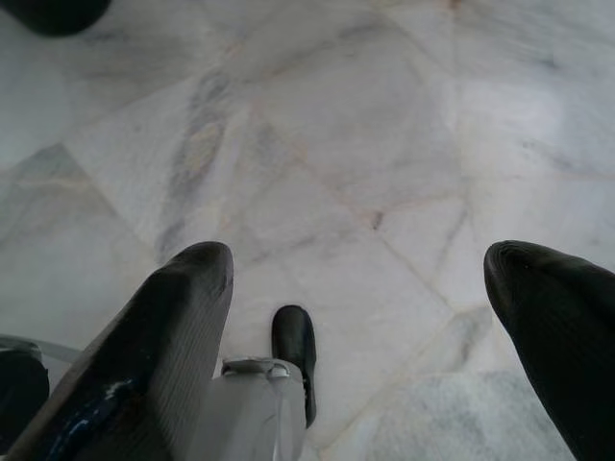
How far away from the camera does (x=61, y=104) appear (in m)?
0.842

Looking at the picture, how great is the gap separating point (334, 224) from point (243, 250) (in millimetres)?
167

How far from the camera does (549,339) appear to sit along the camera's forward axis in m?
0.074

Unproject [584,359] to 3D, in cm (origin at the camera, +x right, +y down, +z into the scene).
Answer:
(4.9, 2.3, 6.6)

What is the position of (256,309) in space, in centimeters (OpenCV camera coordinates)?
(-7.8, 14.6, 66.6)

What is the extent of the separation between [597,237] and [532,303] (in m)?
0.735

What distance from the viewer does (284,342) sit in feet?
2.027

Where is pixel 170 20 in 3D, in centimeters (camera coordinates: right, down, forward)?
(-28.4, -44.4, 84.5)

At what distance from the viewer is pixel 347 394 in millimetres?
626

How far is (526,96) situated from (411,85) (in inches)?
9.07

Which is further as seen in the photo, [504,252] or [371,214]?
[371,214]

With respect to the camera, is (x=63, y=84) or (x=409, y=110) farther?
(x=63, y=84)

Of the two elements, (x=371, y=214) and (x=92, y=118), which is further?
(x=92, y=118)

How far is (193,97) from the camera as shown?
77.7 cm

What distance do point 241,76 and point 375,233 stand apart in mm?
410

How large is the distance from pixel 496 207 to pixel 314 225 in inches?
12.49

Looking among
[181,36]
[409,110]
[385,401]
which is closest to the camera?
[385,401]

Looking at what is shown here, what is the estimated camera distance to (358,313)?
0.650 m

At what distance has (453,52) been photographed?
761 mm

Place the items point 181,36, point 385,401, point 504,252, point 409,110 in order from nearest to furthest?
point 504,252 → point 385,401 → point 409,110 → point 181,36

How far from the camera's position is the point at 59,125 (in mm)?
830

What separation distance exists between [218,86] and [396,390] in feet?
2.121

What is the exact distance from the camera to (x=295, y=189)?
699 mm
